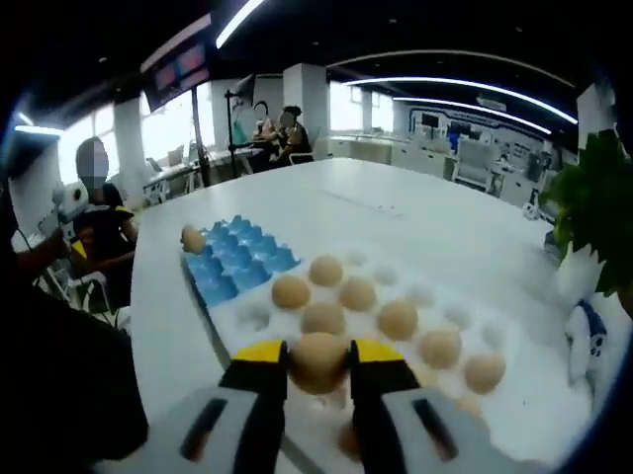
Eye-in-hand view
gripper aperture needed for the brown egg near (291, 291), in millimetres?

approx. 41 millimeters

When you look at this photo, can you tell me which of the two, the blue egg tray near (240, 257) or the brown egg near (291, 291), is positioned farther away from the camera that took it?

the blue egg tray

